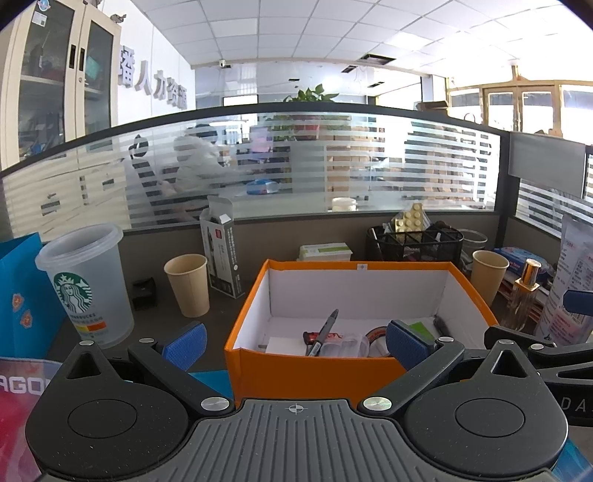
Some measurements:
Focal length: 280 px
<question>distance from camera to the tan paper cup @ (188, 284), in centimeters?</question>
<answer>approx. 41.8 cm</answer>
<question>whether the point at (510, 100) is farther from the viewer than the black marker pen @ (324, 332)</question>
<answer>yes</answer>
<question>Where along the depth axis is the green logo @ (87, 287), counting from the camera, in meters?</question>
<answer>approx. 0.311 m</answer>
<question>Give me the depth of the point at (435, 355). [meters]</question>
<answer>approx. 0.081 m</answer>
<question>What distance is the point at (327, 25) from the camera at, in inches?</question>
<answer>approx. 102.2 in</answer>
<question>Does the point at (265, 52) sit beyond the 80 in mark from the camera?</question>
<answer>yes</answer>
